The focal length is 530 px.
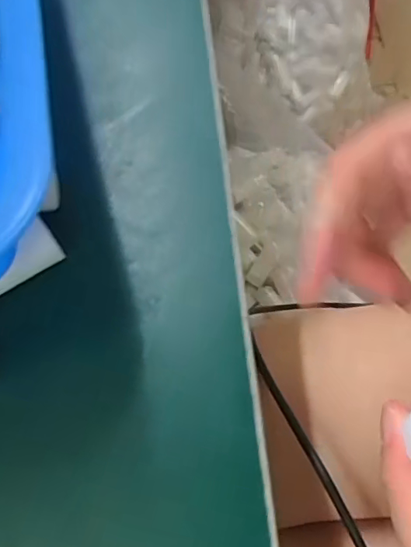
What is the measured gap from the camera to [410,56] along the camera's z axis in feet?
5.884

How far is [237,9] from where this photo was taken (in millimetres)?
879

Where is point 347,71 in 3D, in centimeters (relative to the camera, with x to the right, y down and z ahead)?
(23.2, -32.5, 86.7)

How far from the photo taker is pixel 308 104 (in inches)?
34.87

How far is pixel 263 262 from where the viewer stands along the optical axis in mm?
569

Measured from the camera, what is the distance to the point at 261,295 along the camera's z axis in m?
0.563

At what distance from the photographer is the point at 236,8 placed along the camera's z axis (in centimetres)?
87.7

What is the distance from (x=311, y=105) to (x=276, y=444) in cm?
68.2

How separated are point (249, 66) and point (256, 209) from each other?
0.403 m

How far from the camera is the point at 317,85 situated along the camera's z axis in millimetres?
878

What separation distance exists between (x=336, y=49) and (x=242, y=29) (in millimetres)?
155

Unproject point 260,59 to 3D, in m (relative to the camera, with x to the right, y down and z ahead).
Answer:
(0.093, -0.350, 0.893)

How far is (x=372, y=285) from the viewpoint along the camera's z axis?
17.4 cm

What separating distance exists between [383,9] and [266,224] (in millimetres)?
1346

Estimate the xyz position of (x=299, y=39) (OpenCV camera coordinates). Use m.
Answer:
(0.163, -0.398, 0.924)

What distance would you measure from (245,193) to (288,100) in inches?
14.54

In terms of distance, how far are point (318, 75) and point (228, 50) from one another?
0.495 ft

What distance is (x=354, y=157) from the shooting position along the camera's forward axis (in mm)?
155
